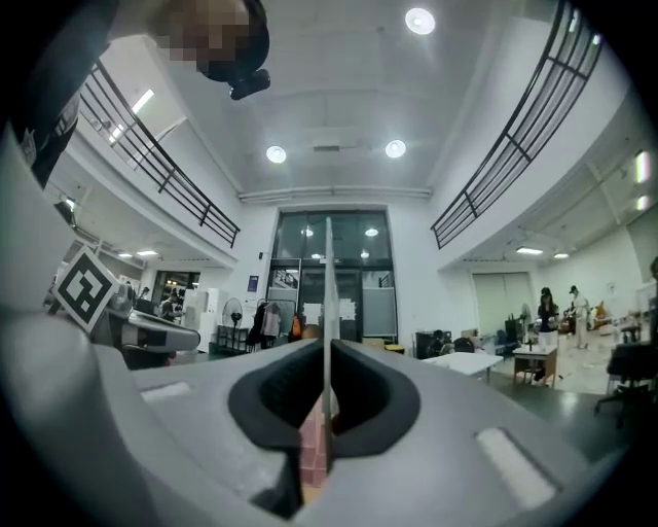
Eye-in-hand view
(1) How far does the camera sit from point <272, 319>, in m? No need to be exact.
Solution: About 3.5 metres.
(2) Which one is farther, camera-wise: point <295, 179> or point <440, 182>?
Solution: Point <295, 179>.
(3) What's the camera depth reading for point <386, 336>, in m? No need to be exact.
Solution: About 3.5 metres.
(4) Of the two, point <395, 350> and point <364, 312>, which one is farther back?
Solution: Point <364, 312>.
